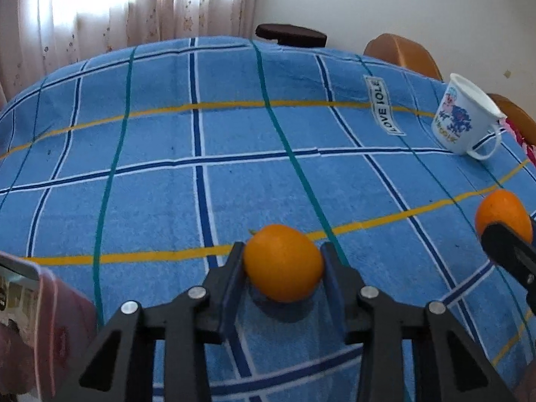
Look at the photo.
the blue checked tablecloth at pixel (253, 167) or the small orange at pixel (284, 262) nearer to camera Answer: The small orange.
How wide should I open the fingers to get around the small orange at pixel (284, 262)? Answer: Approximately 3.8cm.
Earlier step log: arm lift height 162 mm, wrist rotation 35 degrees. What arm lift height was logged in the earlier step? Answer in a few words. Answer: 162 mm
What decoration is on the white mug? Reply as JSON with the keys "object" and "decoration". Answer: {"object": "white mug", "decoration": "blue floral design"}
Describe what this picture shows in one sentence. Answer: Black gripper fingers are around a small orange fruit on a table with a blue checked cloth, with a white mug and another orange fruit off to the right.
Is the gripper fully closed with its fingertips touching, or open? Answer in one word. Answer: Open
